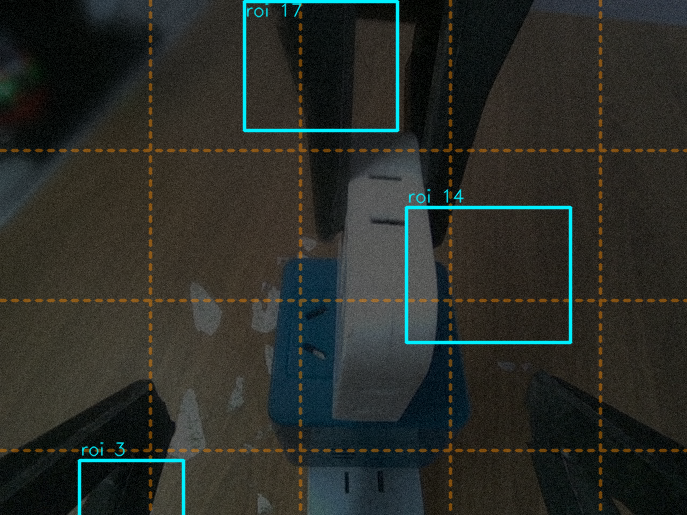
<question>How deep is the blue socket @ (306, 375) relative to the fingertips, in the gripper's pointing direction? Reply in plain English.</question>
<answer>It's 2.5 cm.</answer>
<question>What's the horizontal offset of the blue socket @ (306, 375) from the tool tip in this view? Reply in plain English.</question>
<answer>1.2 cm to the left.</answer>
